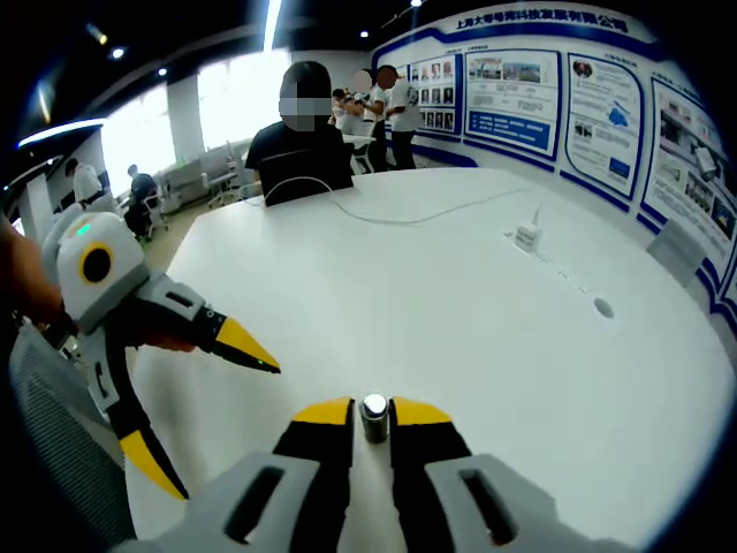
how far away is point (x=255, y=123) from the camera in this shot
Measure in inches.
Answer: The depth is 127.6 inches.
How far are point (x=305, y=308) and the silver metal pin at (x=374, y=416) from each other? Measure in inches.
Answer: It's about 6.5 inches.
Range to point (x=303, y=198)? Measure in inches.
Answer: Depth: 21.5 inches.
How far away does the silver metal pin at (x=374, y=416) sit from the point where this was shot? Measure in inches.
Answer: The silver metal pin at (x=374, y=416) sits about 4.3 inches away.
